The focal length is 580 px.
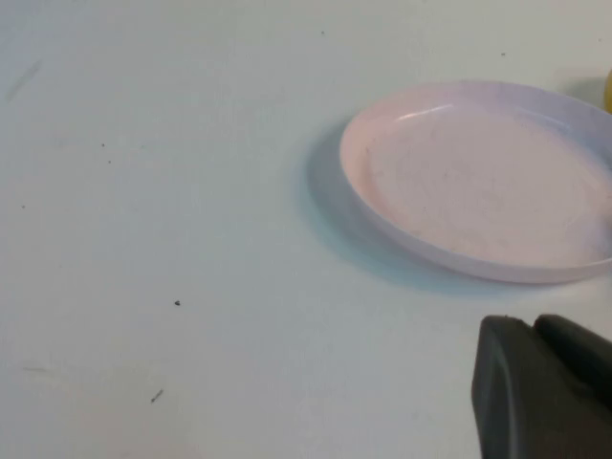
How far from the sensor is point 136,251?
1.012 ft

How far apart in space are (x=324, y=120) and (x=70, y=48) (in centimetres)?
25.0

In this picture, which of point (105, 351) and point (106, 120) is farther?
point (106, 120)

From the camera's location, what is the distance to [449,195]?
33.5 cm

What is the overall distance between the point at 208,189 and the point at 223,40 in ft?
0.717

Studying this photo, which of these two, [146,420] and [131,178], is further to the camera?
[131,178]

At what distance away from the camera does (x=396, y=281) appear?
0.944ft

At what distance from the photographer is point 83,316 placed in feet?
0.902

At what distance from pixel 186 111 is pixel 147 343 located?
21.0 cm

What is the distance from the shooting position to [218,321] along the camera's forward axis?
0.271 m

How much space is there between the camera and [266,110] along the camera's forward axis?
1.373 ft

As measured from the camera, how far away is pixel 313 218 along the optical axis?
12.83 inches

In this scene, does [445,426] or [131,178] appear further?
[131,178]

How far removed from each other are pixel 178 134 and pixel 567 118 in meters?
0.259

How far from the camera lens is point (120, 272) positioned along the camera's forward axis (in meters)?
0.297

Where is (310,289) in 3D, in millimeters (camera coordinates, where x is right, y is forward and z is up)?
(4, 285, -26)

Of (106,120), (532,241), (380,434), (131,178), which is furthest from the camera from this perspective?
(106,120)

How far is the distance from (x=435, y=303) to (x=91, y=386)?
0.159m

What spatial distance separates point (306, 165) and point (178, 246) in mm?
101

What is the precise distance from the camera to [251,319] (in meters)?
0.271

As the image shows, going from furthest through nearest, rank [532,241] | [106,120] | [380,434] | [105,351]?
[106,120] → [532,241] → [105,351] → [380,434]

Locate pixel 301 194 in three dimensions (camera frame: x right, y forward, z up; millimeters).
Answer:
(0, 343, 25)

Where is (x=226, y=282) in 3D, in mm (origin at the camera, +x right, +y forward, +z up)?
(-38, 290, -23)
